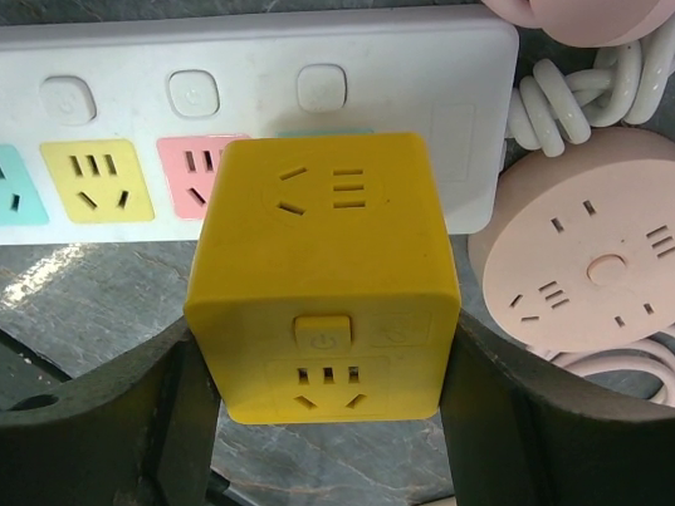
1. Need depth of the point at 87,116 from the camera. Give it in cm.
16.1 centimeters.
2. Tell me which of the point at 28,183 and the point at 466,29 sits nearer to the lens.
The point at 466,29.
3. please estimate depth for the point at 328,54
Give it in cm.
14.9 centimeters.
